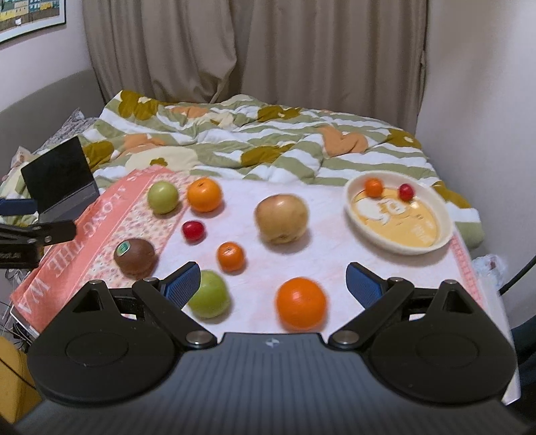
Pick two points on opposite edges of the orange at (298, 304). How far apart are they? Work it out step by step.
True size ≈ 5.6 cm
Endpoints: (274, 304), (328, 304)
Size in the image = 328 − 274 = 54 px
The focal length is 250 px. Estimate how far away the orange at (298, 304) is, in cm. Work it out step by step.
Depth = focal length × true size / size in the image = 250 × 5.6 / 54 = 25.9 cm
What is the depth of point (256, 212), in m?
0.332
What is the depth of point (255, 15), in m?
1.086
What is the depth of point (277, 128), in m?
1.108
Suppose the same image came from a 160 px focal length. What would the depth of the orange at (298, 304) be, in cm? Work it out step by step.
Depth = focal length × true size / size in the image = 160 × 5.6 / 54 = 16.6 cm
